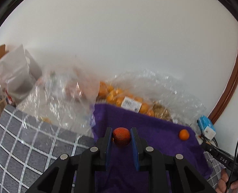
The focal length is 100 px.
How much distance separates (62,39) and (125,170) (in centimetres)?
45.7

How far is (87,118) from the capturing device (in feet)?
0.662

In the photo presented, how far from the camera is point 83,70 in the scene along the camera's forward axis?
14.18 inches

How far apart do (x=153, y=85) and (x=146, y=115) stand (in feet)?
0.430

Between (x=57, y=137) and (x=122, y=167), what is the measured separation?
0.436 ft

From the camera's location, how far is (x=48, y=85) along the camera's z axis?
0.191 meters

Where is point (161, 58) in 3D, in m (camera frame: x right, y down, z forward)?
(0.165, -0.150, 0.342)

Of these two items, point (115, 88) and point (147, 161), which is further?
point (115, 88)

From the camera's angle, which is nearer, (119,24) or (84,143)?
(84,143)

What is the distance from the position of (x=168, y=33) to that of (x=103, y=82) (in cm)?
31.4

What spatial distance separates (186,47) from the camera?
1.012 feet

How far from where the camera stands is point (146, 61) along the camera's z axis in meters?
0.349

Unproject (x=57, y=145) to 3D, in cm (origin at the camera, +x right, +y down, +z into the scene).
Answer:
(-11.3, 8.6, 13.9)

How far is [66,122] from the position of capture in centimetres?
17.9

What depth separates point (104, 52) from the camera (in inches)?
13.13

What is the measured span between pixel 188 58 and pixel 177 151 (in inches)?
14.55

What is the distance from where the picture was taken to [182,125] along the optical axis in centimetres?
28.2

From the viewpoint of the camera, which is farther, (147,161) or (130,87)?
(130,87)

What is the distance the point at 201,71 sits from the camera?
0.353 meters

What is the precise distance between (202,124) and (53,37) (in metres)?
0.831

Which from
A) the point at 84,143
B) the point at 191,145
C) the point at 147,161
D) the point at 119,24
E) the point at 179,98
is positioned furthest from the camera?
the point at 179,98

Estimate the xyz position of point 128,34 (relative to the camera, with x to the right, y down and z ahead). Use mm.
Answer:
(31, -223, 303)

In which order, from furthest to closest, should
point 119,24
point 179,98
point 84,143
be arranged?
point 179,98 → point 119,24 → point 84,143
